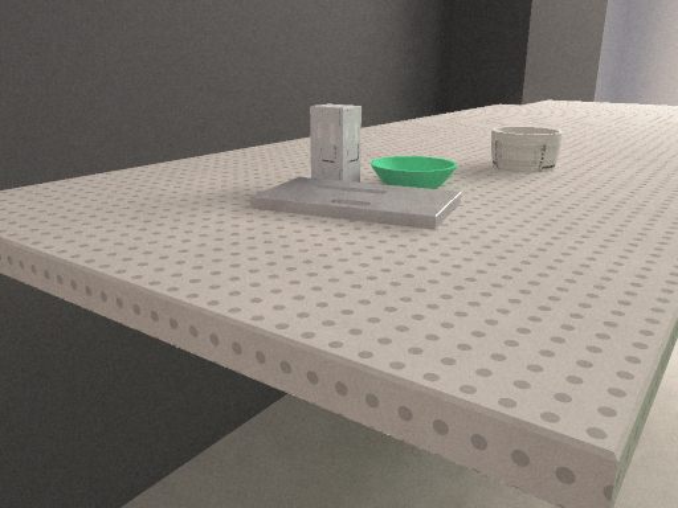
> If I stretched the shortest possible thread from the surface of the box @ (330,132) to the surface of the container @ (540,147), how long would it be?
17.6 cm
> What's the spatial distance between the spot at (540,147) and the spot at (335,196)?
27.3 cm
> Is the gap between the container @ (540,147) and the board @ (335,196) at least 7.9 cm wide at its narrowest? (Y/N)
Y
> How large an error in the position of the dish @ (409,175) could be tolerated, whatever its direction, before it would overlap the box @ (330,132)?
1.0 cm
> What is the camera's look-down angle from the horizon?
19°
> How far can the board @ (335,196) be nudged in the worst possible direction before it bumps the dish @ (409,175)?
1.7 cm
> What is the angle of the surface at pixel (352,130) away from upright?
0°
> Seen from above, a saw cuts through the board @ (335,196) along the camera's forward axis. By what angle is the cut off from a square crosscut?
23°
